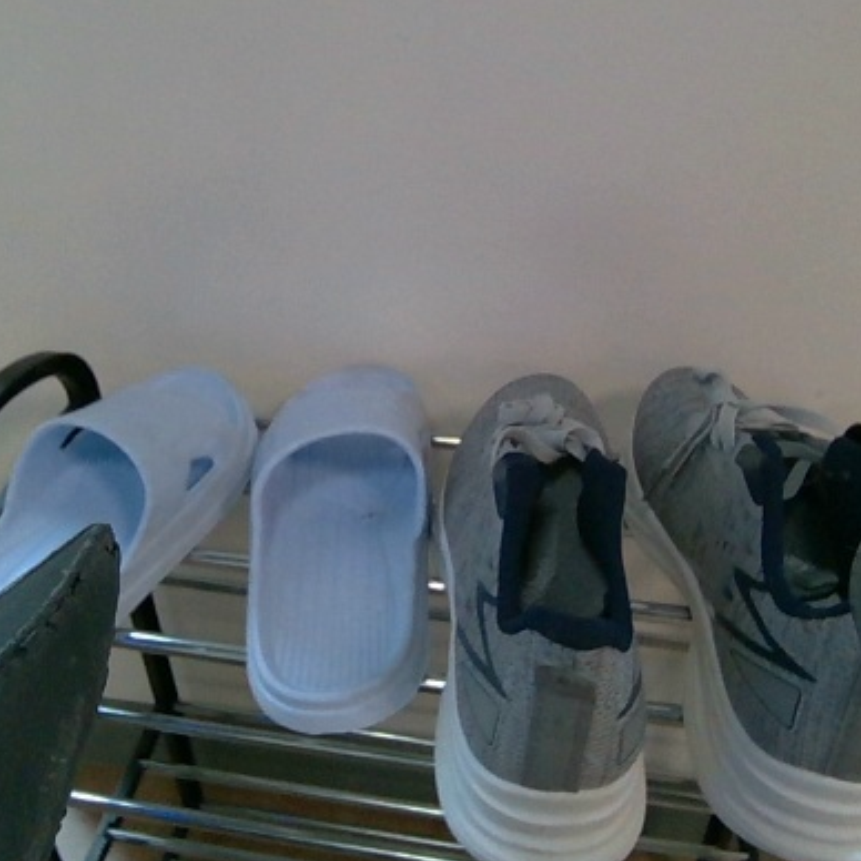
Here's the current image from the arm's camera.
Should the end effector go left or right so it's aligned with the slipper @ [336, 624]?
left
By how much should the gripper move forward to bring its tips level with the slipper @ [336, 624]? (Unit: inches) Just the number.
7.5
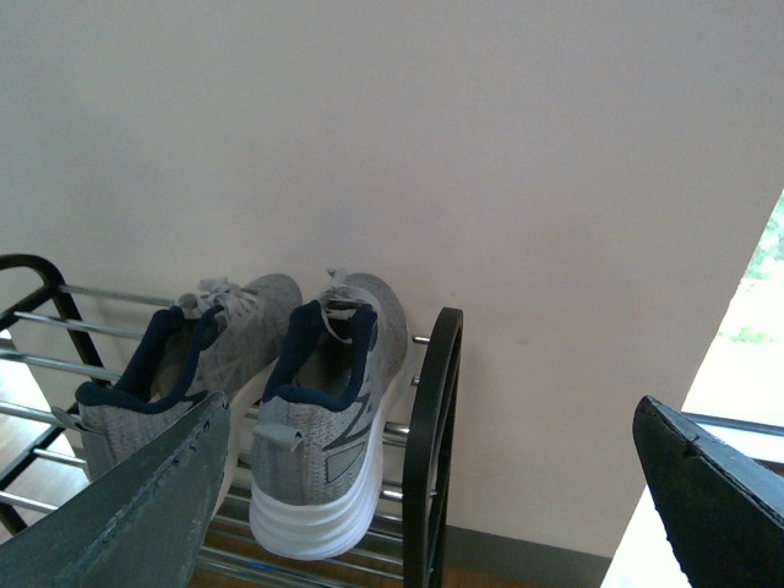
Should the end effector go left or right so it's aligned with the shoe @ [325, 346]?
left
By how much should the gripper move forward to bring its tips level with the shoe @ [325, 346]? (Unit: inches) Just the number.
8.8
